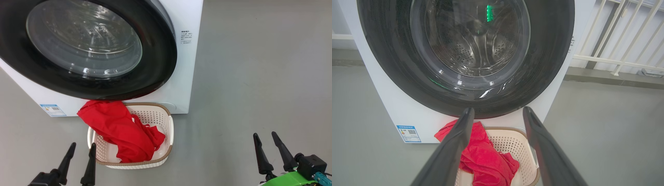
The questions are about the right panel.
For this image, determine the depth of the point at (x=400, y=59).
Approx. 30.9 cm.
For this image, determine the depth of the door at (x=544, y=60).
Approx. 32.6 cm.
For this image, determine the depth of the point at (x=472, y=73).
Approx. 42.0 cm.
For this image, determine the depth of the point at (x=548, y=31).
Approx. 29.1 cm.
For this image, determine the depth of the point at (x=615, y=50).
Approx. 116.5 cm.
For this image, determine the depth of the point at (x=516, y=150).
Approx. 51.2 cm.
